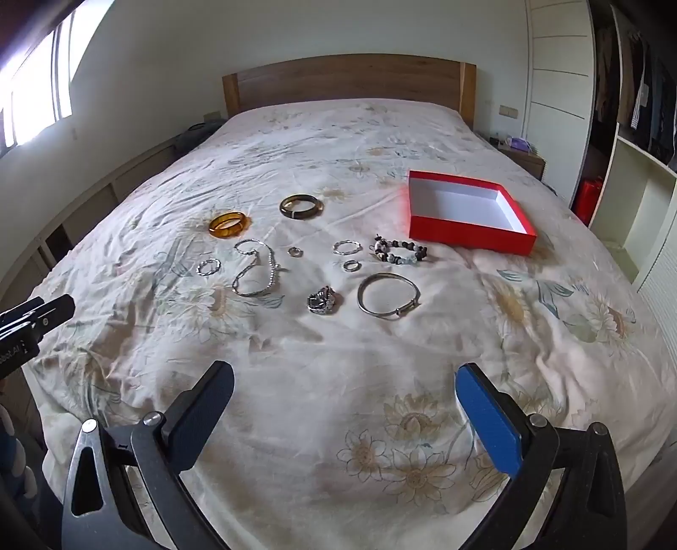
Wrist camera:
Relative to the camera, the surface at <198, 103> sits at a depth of 149.7 centimeters.
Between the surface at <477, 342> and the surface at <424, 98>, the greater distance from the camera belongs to the surface at <424, 98>.
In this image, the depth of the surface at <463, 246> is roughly 36.0 centimeters.
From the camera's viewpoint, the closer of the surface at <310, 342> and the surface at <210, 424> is the surface at <210, 424>.
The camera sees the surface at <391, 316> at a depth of 26.9 centimeters.
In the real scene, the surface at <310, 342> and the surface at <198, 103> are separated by 233.4 centimeters, point to point.
